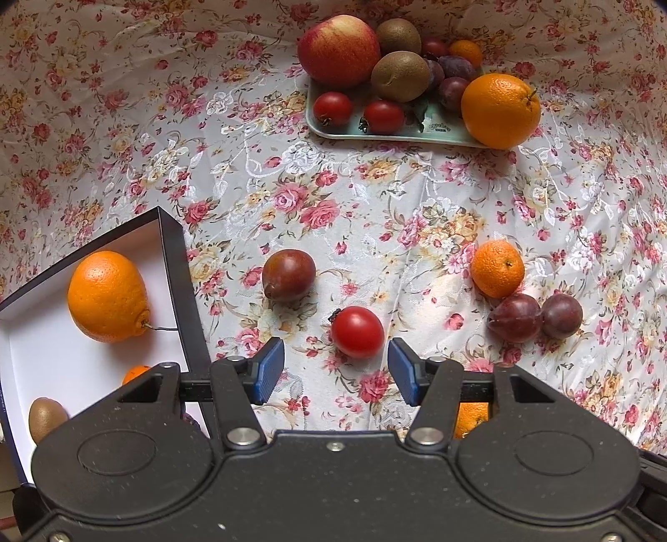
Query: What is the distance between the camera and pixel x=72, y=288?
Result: 0.160 m.
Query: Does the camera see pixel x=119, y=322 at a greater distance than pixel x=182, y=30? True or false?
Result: False.
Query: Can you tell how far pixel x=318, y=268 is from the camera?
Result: 0.223 m.
